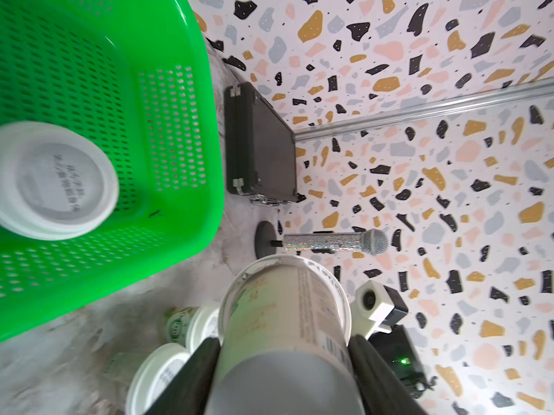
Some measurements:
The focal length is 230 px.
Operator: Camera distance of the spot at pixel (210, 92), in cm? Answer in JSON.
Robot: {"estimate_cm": 28.3}
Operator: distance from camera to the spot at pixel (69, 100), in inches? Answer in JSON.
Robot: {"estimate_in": 9.2}
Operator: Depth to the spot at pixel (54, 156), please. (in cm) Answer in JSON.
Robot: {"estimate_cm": 16.0}
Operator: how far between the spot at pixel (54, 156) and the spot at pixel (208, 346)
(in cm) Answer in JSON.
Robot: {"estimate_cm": 16.3}
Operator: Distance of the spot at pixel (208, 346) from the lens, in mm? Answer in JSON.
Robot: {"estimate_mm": 87}
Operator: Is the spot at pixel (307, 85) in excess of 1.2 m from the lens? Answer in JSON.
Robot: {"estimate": false}
